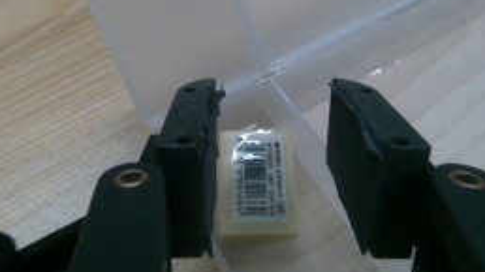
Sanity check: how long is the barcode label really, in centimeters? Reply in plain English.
Looks like 2.7 cm.
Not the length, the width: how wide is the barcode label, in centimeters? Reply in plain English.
Around 1.5 cm, I'd say.
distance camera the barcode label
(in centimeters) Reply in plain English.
Roughly 12.2 cm from the viewpoint.
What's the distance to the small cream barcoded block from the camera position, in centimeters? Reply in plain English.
Around 11.9 cm.
